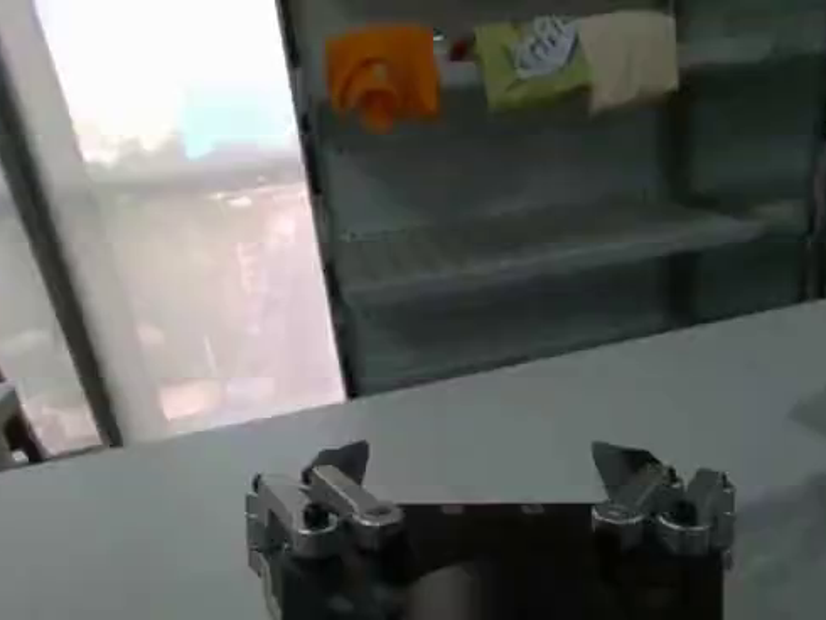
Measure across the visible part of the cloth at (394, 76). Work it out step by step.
Actual span: about 17.9 cm
Endpoints: (330, 86), (436, 71)
Apparent span = sqrt((436 - 330)^2 + (86 - 71)^2) = 107 px
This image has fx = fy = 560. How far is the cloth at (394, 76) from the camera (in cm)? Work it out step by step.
Distance = focal length * actual span / apparent span = 560 * 17.9 / 107 = 93.7 cm
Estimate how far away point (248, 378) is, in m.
1.642
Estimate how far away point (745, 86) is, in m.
1.429
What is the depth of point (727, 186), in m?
1.475
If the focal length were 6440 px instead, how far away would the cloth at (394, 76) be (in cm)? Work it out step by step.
Distance = focal length * actual span / apparent span = 6440 * 17.9 / 107 = 1077.3 cm
